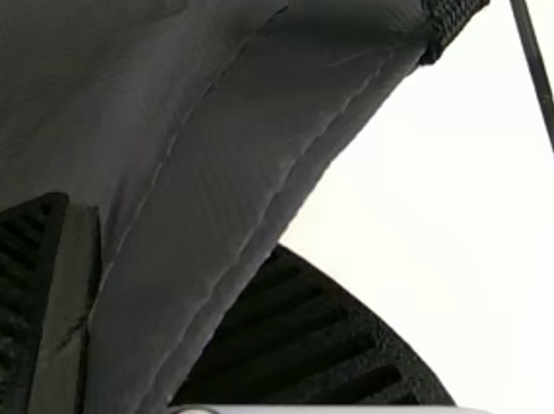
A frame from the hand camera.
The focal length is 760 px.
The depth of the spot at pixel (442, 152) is 19.6 in.
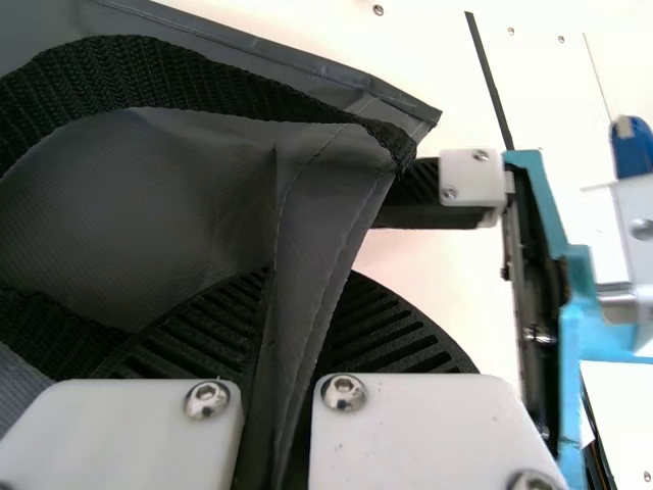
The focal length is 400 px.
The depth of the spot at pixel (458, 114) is 20.0 in.
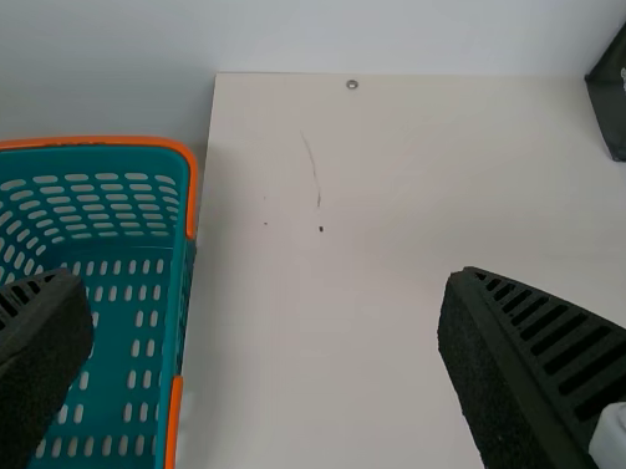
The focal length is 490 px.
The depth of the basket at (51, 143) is 20.4 in.
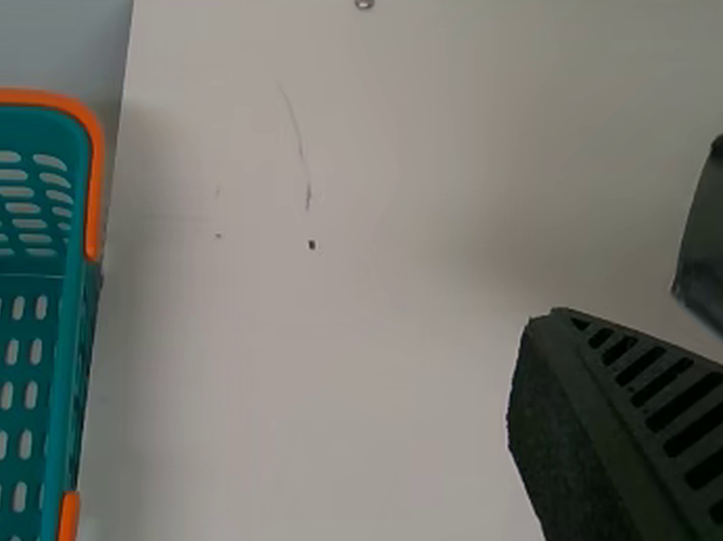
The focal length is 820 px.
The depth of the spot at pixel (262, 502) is 17.3 in.
